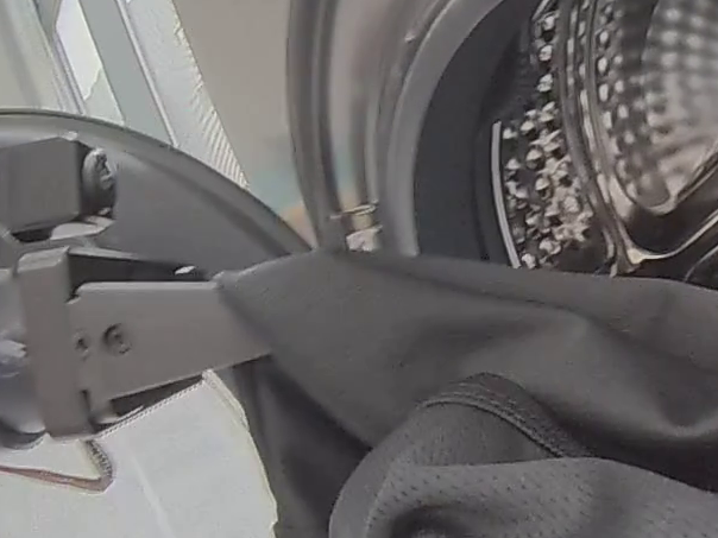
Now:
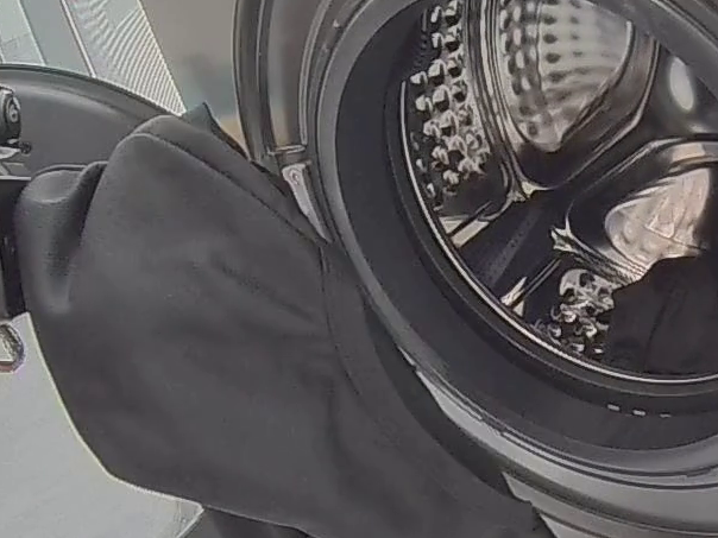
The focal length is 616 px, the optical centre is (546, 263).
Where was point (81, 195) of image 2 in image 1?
moved
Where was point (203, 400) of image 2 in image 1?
moved
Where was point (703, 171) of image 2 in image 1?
out of view
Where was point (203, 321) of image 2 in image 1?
moved
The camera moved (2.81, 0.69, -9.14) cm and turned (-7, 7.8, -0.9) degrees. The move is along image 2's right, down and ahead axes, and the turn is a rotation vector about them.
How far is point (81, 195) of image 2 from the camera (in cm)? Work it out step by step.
In image 1: it moved, so can't triangulate
Depth ≈ 18.1 cm
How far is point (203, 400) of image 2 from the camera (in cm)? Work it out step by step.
In image 1: it moved, so can't triangulate
Depth ≈ 18.9 cm
